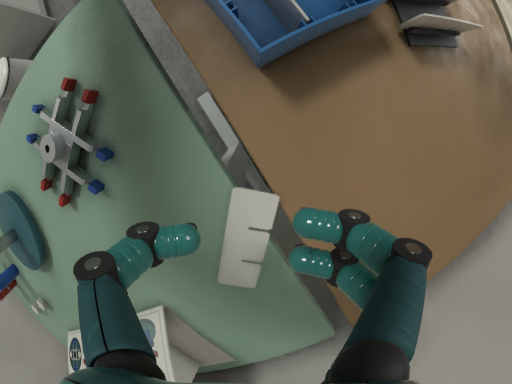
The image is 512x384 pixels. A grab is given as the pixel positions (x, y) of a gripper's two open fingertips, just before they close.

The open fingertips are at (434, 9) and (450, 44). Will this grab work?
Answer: Yes

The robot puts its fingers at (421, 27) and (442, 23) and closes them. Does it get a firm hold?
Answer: No

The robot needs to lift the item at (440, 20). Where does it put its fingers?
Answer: [[445, 14], [463, 42]]

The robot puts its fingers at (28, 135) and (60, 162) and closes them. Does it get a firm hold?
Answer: No

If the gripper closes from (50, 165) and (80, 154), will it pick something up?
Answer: No

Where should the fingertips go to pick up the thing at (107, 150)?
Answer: [[46, 129], [86, 157]]

